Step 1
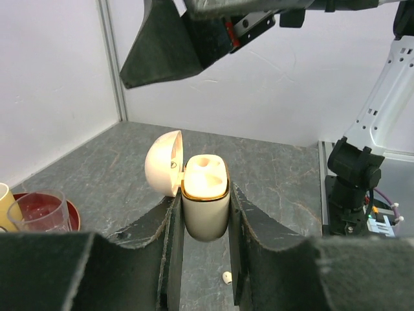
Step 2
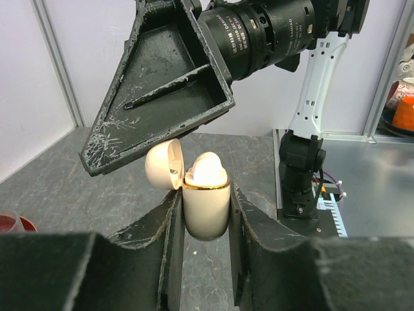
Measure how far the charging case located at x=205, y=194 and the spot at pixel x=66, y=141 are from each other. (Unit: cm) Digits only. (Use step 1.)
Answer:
79.4
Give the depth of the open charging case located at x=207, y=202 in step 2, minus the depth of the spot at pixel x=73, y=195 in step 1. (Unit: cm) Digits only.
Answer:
-47.0
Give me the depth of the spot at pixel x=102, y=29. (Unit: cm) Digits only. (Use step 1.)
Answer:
83.1
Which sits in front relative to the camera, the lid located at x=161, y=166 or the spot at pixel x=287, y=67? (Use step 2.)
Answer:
lid located at x=161, y=166
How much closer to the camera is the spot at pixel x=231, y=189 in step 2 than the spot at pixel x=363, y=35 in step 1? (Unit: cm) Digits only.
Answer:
51.2
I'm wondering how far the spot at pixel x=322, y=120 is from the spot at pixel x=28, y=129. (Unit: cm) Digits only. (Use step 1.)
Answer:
82.9
